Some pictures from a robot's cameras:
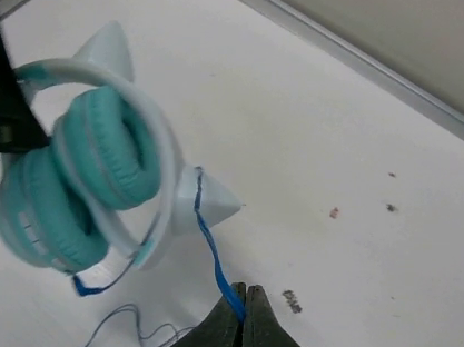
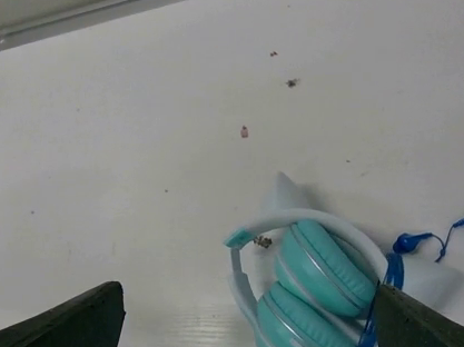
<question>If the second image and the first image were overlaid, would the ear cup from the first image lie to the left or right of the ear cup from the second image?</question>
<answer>left</answer>
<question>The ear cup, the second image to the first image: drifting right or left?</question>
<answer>left</answer>
